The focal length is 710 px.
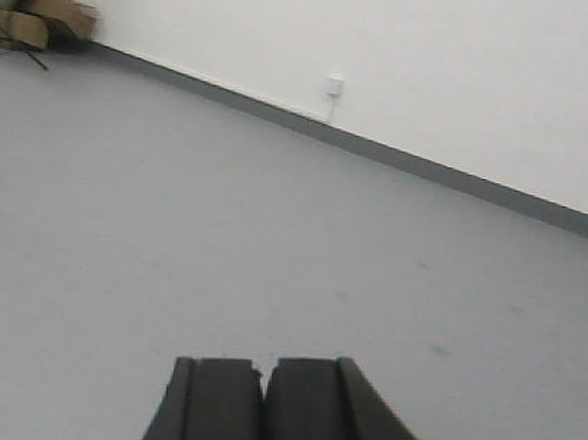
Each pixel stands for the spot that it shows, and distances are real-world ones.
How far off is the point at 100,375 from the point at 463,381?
917mm

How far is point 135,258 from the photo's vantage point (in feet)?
7.202

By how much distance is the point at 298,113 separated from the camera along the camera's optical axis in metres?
3.936

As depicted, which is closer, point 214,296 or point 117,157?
point 214,296

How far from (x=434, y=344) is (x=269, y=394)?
197.3 centimetres

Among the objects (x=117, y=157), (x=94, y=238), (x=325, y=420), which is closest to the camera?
(x=325, y=420)

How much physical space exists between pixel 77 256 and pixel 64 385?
0.653 metres

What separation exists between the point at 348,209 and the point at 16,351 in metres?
1.595

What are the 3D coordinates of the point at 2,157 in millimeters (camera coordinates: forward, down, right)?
(2823, -248, -1167)

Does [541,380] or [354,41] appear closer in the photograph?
[541,380]

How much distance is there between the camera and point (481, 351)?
2051 mm

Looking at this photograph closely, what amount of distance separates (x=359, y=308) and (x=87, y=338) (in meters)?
0.814

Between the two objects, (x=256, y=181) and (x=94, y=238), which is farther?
(x=256, y=181)

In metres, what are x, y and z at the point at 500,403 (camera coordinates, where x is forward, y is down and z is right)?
(1.818, 0.458, 0.512)

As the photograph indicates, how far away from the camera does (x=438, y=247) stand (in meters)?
2.725

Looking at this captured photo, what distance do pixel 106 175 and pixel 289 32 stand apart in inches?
59.85

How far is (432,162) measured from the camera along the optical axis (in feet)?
11.533

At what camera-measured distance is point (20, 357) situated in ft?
5.351

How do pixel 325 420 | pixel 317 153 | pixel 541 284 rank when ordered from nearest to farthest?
pixel 325 420, pixel 541 284, pixel 317 153

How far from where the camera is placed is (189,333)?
185.5cm

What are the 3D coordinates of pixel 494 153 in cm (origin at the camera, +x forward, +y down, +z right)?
(332.7, -30.3, 91.2)

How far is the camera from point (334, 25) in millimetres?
3696

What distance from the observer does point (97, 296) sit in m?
1.945
